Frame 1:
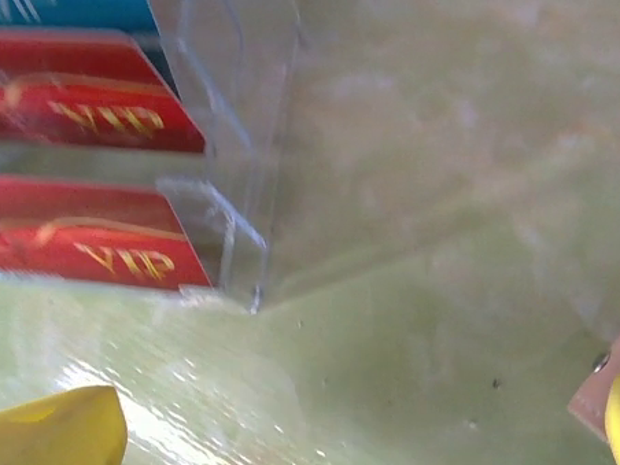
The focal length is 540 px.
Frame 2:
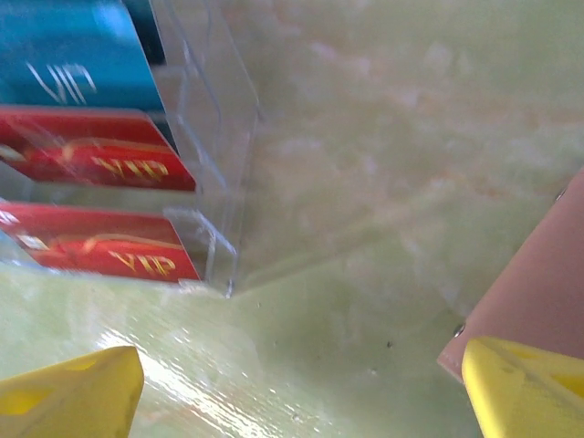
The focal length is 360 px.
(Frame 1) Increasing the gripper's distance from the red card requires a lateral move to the right.
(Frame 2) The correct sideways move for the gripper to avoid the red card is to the right.
